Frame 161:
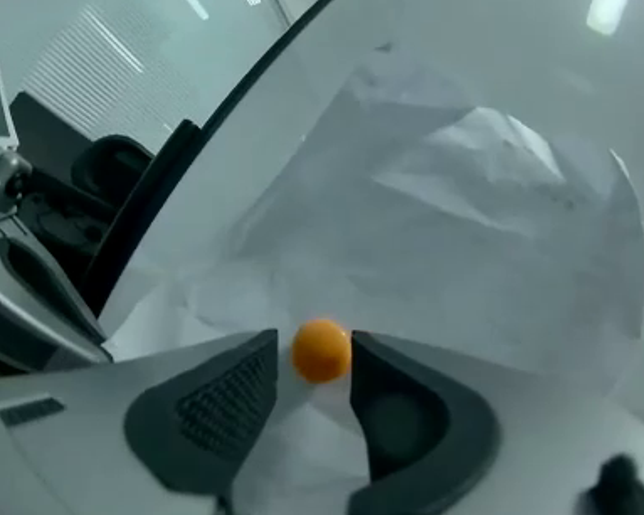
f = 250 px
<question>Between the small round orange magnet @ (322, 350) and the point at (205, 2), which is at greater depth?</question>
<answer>The point at (205, 2).</answer>
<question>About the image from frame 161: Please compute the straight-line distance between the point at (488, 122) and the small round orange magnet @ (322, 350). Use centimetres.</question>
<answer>15.8 cm.</answer>
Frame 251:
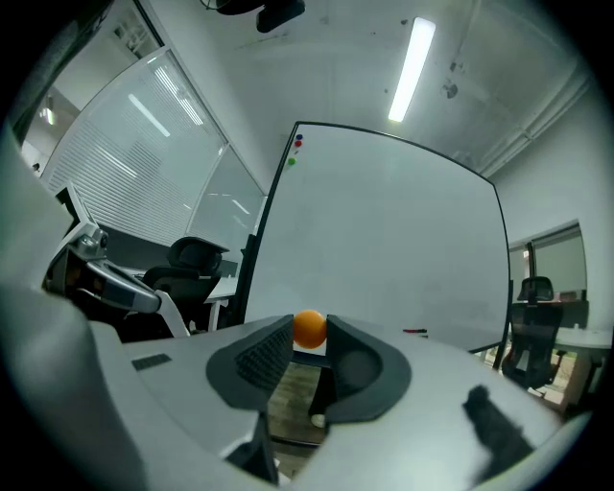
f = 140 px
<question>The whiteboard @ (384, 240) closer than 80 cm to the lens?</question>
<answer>Yes.</answer>
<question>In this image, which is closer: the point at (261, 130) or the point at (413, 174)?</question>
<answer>The point at (413, 174).</answer>
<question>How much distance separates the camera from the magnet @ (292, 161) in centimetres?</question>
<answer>49.4 cm.</answer>
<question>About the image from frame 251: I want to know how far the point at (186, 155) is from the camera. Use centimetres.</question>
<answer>100.1 cm.</answer>
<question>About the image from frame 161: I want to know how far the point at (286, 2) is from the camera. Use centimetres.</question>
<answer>116.9 cm.</answer>
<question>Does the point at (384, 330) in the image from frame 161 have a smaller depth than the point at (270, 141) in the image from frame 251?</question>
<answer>Yes.</answer>
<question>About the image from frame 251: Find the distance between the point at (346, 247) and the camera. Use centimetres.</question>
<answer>41.6 cm.</answer>
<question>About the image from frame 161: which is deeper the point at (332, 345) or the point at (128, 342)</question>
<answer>The point at (128, 342).</answer>
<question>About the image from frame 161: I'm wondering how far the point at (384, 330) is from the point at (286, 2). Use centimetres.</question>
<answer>203.8 cm.</answer>
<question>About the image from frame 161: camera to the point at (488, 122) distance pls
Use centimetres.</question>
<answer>12.1 cm.</answer>
